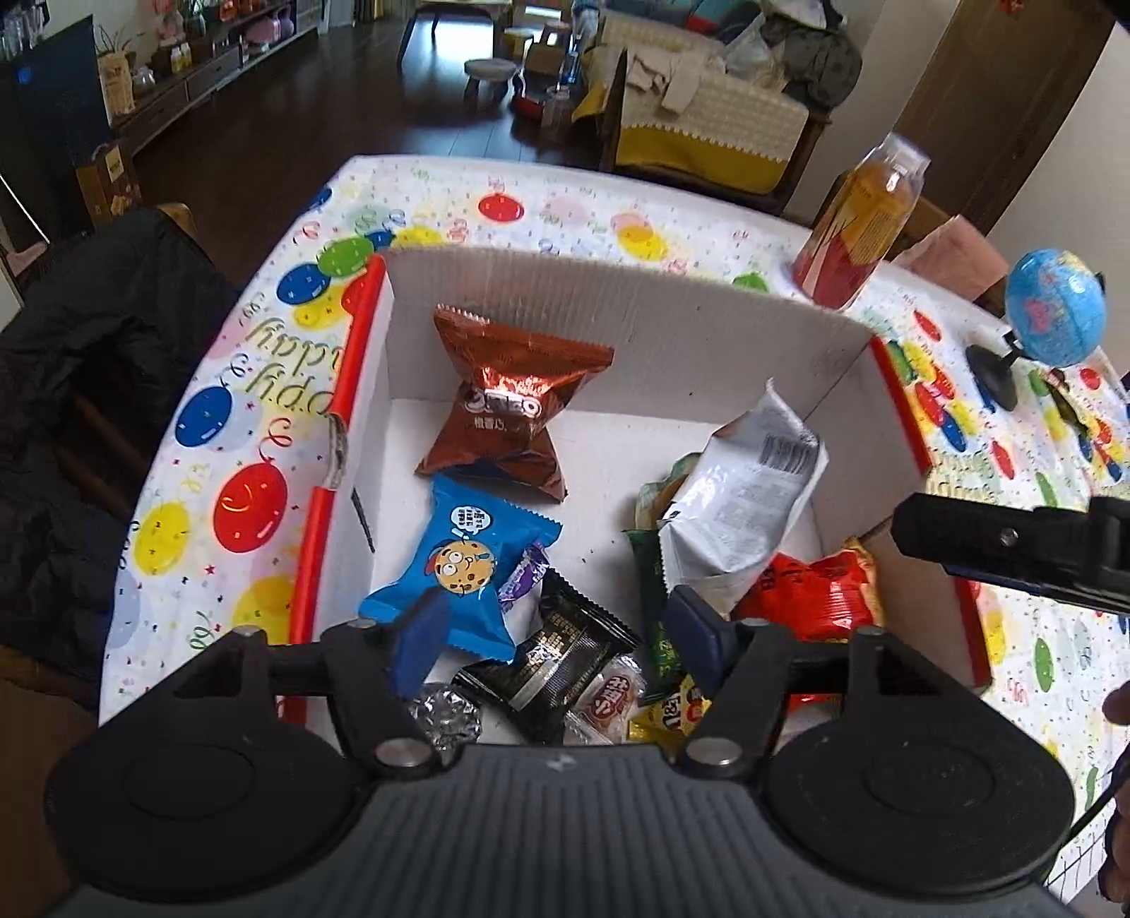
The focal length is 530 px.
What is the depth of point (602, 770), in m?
0.057
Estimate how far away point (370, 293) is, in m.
0.205
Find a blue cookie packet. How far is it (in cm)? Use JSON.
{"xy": [477, 537], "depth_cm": 23.5}
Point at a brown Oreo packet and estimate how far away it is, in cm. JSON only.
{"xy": [520, 377], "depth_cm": 24.3}
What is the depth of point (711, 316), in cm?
26.4
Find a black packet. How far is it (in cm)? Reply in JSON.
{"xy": [555, 664], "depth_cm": 21.6}
